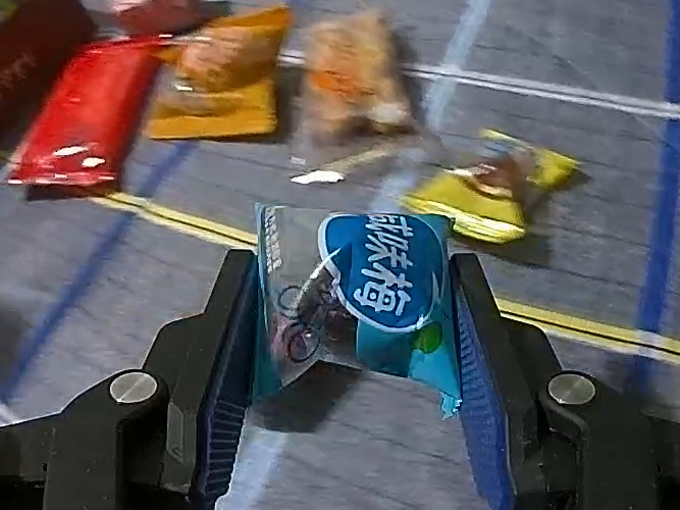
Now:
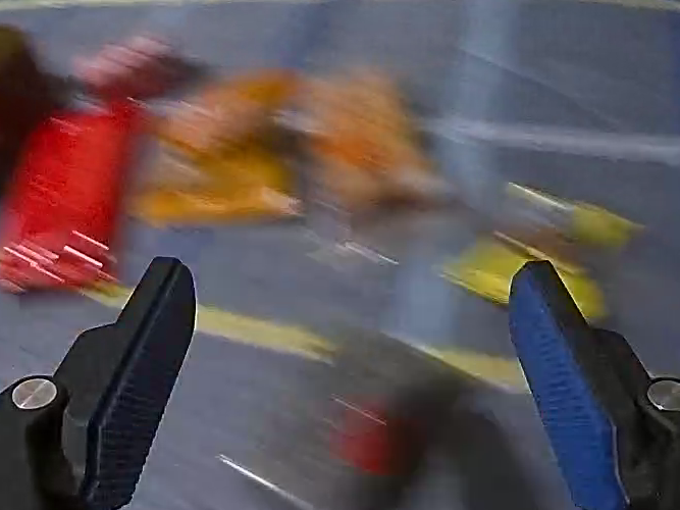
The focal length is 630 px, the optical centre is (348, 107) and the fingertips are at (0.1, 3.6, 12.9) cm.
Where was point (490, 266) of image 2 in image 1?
[447, 199]
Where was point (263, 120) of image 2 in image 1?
[257, 51]
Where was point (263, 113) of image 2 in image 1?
[257, 45]
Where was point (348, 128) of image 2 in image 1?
[337, 64]
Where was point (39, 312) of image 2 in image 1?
[46, 210]
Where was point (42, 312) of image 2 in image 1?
[49, 210]
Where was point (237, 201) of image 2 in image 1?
[230, 122]
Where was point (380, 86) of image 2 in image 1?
[374, 29]
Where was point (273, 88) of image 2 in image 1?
[278, 26]
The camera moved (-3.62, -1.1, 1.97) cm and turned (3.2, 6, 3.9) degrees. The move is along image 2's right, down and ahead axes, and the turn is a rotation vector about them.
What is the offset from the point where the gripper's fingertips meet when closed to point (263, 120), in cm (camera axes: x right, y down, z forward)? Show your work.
In image 1: (257, 51)
Lens distortion: small
Corrected for the turn = (257, 51) rotated by (-3.2, -6, -3.9) degrees = (186, 94)
Shift in x = 186 - 263 = -77 px
Pixels from centre = 186 - 348 = -162 px
Depth = (focal length * move right - pixels from centre * move ahead) / shift = (630 * (-3.62) - (-162) * 1.97) / (-77) = (-2280.6 - (-319.14)) / (-77) = -1961.46 / (-77) = 25.5 cm
Right of the camera = (x - centre x) * depth / focal length = (263 - 348) * 25.5 / 630 = -3.4 cm
Down from the camera = (y - centre y) * depth / focal length = (120 - 107) * 25.5 / 630 = 0.5 cm
Offset = (right, down, depth) - fingertips = (-3.4, 0.5, 25.5) - (0.1, 3.6, 12.9) = (-3.5, -3.1, 12.6) cm
Between the fingers? no
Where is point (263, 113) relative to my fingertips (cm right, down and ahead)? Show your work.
In image 1: (257, 45)
Lens distortion: small
Corrected for the turn = (257, 45) rotated by (-3.2, -6, -3.9) degrees = (186, 88)
Shift in x = 186 - 263 = -77 px
Pixels from centre = 186 - 348 = -162 px
Depth = (focal length * move right - pixels from centre * move ahead) / shift = (630 * (-3.62) - (-162) * 1.97) / (-77) = (-2280.6 - (-319.14)) / (-77) = -1961.46 / (-77) = 25.5 cm
Right of the camera = (x - centre x) * depth / focal length = (263 - 348) * 25.5 / 630 = -3.4 cm
Down from the camera = (y - centre y) * depth / focal length = (113 - 107) * 25.5 / 630 = 0.2 cm
Offset = (right, down, depth) - fingertips = (-3.4, 0.2, 25.5) - (0.1, 3.6, 12.9) = (-3.5, -3.4, 12.6) cm
Between the fingers? no
